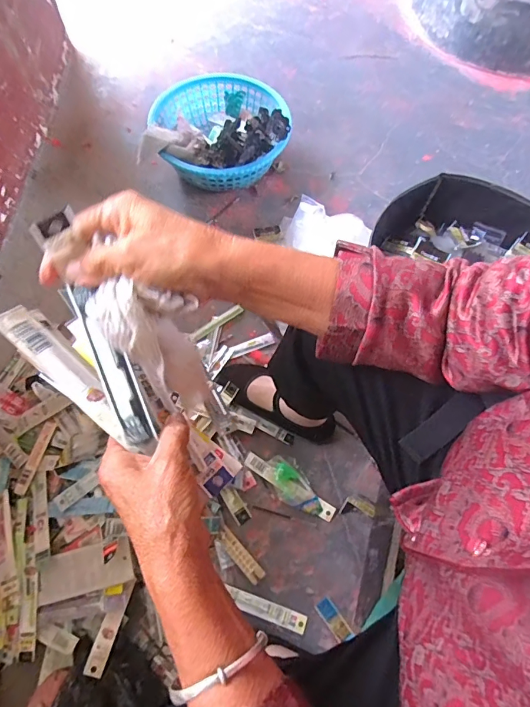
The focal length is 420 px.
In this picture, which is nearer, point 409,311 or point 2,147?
point 409,311

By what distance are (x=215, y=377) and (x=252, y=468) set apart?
187 mm

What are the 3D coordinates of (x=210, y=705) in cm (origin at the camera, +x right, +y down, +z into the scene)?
(-3.0, 19.4, 23.4)

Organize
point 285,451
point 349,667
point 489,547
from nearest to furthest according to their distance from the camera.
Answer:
point 489,547
point 349,667
point 285,451

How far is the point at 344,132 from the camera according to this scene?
1.137 metres

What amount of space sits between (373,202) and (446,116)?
0.394 metres

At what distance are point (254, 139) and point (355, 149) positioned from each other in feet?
1.079

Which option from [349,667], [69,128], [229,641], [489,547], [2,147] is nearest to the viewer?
[489,547]

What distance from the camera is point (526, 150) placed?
110.2 centimetres

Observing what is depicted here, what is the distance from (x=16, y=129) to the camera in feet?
3.267

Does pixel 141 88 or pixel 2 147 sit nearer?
pixel 2 147

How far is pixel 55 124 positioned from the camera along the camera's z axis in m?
1.135

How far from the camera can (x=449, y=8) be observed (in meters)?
1.151

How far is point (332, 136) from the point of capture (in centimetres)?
113.1

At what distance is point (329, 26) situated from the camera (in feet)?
4.203

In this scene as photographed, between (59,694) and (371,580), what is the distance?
461 mm

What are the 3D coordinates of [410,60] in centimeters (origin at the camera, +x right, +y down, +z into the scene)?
(42.7, -85.8, 122.5)

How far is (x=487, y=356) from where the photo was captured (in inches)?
11.30

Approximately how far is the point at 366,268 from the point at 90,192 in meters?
0.944

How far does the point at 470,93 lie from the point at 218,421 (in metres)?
1.156

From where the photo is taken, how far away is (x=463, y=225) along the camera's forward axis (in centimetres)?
87.8

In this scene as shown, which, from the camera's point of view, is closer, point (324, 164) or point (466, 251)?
point (466, 251)

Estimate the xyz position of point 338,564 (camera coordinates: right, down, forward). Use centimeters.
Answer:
(12.0, 34.5, 69.7)
